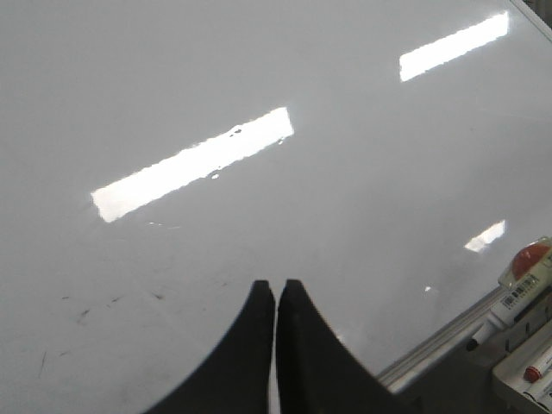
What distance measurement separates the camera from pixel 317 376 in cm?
7.1

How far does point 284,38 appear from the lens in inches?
18.01

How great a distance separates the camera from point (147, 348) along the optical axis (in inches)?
12.00

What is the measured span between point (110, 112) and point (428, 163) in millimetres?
308

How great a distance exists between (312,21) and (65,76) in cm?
26.2

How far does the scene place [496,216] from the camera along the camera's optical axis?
16.75 inches

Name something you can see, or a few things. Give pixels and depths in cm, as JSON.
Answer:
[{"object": "whiteboard", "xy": [215, 85], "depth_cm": 41.3}]

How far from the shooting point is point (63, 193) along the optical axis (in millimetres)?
337

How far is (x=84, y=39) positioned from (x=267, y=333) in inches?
15.55

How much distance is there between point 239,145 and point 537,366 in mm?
420

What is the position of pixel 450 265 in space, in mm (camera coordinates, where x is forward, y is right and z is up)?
(391, 159, -69)

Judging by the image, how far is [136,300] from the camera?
0.317 metres

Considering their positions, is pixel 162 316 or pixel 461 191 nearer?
pixel 162 316

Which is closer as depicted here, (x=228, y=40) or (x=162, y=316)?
(x=162, y=316)

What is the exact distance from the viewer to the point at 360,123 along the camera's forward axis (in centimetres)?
43.6

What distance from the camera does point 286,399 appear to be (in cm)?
8.5

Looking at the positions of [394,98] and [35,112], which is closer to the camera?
[35,112]

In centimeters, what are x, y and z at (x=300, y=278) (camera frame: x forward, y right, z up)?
(35.3, 2.0, -7.3)
